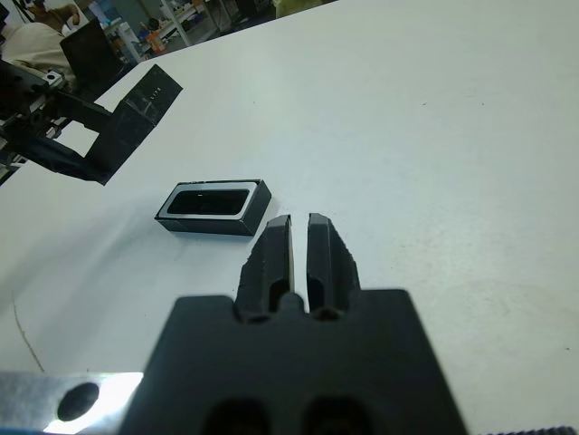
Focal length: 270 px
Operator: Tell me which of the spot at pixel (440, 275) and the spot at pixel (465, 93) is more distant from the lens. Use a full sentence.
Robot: In this photo, of the spot at pixel (440, 275) and the spot at pixel (465, 93), the more distant one is the spot at pixel (465, 93).
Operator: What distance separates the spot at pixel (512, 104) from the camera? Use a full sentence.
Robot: The spot at pixel (512, 104) appears at a camera distance of 22.1 cm.
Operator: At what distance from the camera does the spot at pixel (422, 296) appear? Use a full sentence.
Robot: Looking through the camera, the spot at pixel (422, 296) is about 15.6 cm away.
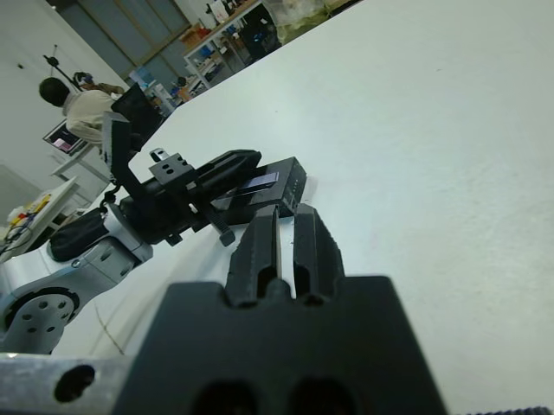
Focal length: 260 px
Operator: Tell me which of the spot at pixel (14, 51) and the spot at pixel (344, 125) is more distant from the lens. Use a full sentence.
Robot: In this photo, of the spot at pixel (14, 51) and the spot at pixel (344, 125), the more distant one is the spot at pixel (14, 51).
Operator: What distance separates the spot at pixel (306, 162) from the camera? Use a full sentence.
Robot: The spot at pixel (306, 162) appears at a camera distance of 28.1 cm.
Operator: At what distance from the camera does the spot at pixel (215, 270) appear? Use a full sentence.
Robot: Looking through the camera, the spot at pixel (215, 270) is about 25.2 cm away.
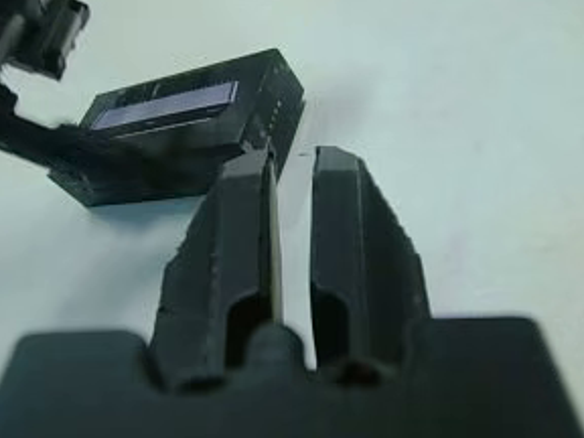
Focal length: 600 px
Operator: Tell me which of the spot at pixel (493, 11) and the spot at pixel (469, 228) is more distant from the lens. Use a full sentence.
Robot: In this photo, of the spot at pixel (493, 11) and the spot at pixel (469, 228), the more distant one is the spot at pixel (493, 11).
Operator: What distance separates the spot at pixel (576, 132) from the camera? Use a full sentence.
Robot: The spot at pixel (576, 132) appears at a camera distance of 18.6 cm.
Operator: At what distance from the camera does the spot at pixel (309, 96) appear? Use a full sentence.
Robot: Looking through the camera, the spot at pixel (309, 96) is about 26.5 cm away.
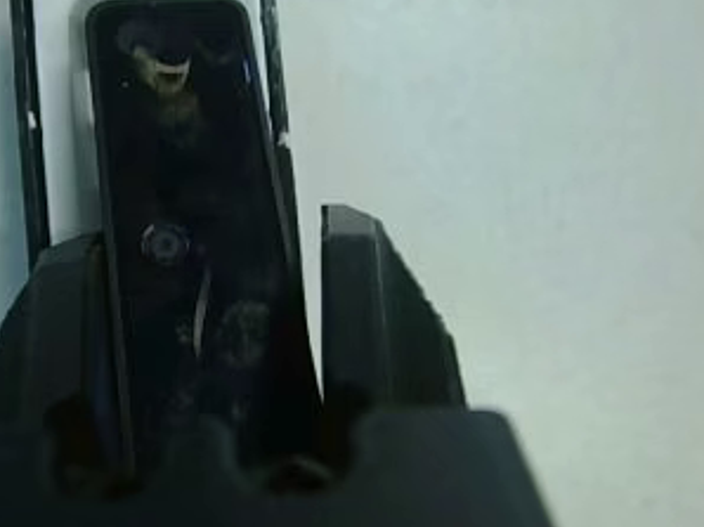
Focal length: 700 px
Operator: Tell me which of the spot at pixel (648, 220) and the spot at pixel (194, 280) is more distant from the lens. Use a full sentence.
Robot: In this photo, of the spot at pixel (648, 220) and the spot at pixel (194, 280), the more distant one is the spot at pixel (648, 220).
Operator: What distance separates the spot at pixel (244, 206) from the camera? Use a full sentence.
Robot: The spot at pixel (244, 206) appears at a camera distance of 11.4 cm.
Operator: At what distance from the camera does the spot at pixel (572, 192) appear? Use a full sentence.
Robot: Looking through the camera, the spot at pixel (572, 192) is about 17.4 cm away.
